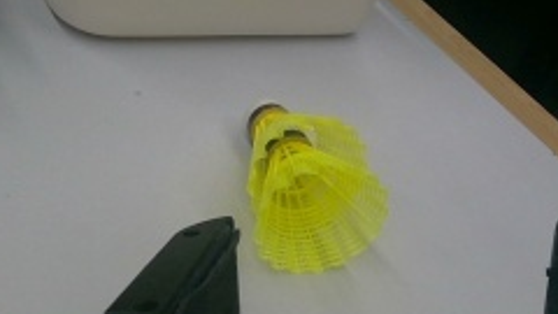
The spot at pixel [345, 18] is 23 millimeters above the tabletop.
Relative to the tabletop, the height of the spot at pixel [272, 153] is 33 millimeters.
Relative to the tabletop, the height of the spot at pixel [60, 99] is 0 millimeters.
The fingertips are 119 millimeters off the tabletop.
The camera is 198 millimeters above the tabletop.
